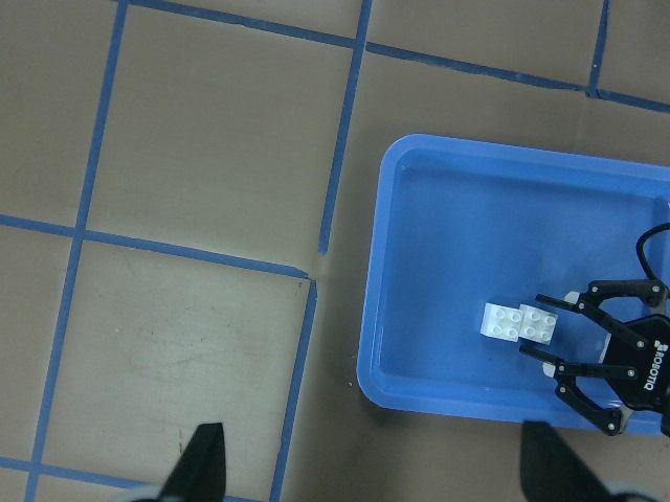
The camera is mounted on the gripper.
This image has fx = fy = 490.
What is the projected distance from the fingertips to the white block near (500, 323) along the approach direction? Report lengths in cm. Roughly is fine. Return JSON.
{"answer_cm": 32}
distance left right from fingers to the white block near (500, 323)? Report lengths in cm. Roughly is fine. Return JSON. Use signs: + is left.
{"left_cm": -15}
